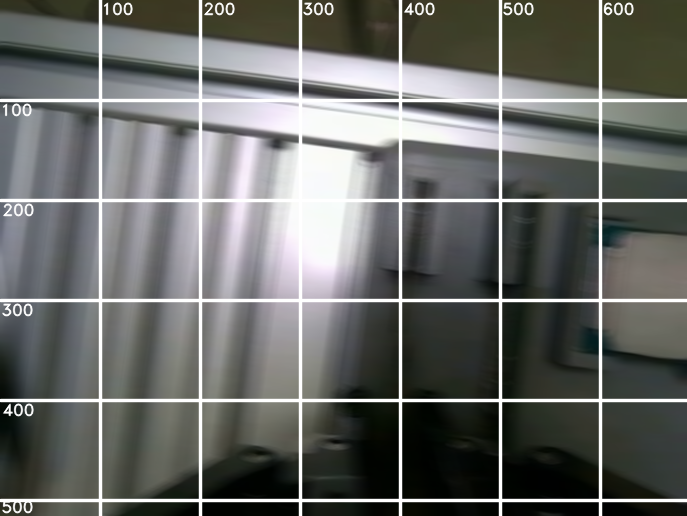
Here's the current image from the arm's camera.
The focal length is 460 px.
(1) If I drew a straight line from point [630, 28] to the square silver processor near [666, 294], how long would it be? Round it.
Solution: My estimate is 1.13 metres.
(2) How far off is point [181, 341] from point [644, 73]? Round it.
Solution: That's roughly 1.18 metres.
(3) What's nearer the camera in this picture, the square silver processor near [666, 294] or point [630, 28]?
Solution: Closer: the square silver processor near [666, 294]
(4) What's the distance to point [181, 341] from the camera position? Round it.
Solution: Roughly 0.18 metres from the viewpoint.
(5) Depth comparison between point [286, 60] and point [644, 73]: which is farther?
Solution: Point [644, 73].
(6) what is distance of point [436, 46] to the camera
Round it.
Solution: It's about 1.03 metres away.
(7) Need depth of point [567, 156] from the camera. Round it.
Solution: I'd estimate 0.18 metres.
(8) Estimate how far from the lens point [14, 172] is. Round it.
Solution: It's about 0.18 metres away.
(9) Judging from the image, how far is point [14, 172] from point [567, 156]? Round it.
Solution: That's roughly 0.22 metres.
